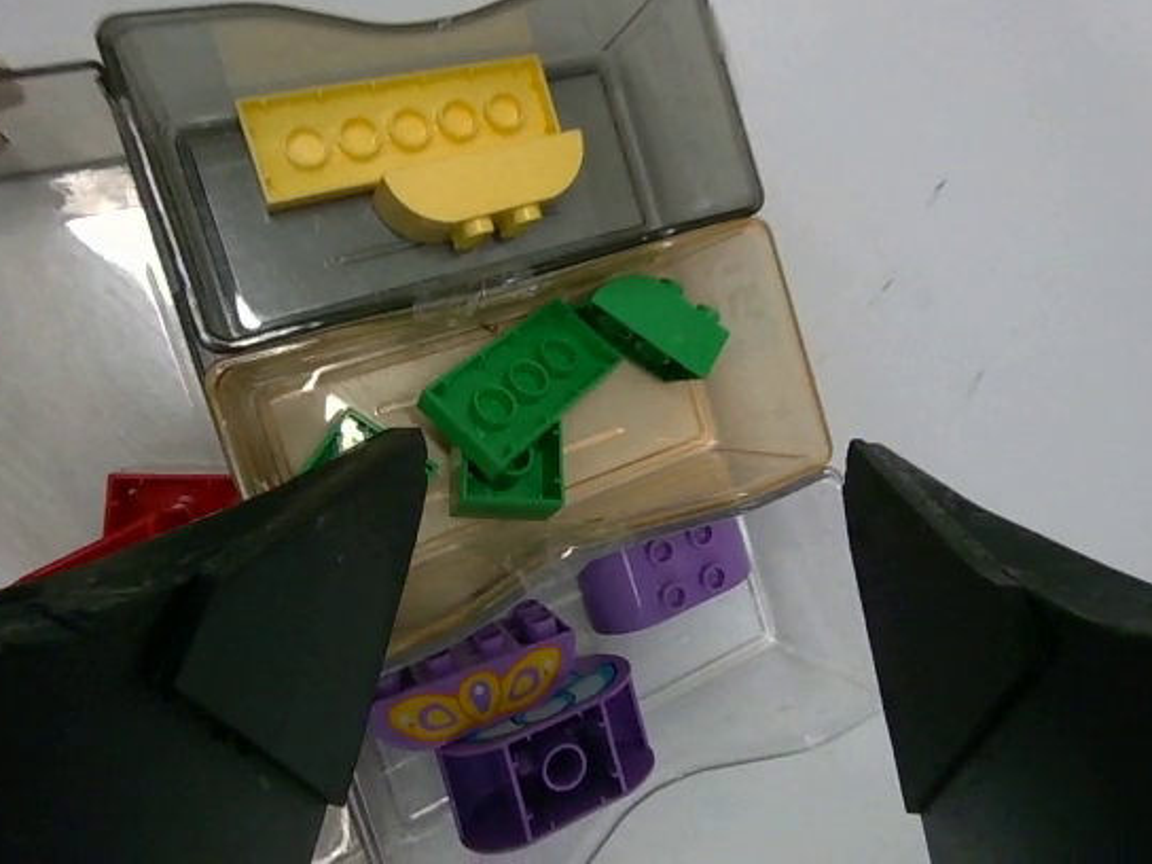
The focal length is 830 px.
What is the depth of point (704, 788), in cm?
30.3
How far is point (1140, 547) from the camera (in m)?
0.412
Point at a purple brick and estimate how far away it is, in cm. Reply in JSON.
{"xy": [646, 583], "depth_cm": 27.4}
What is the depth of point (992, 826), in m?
0.081
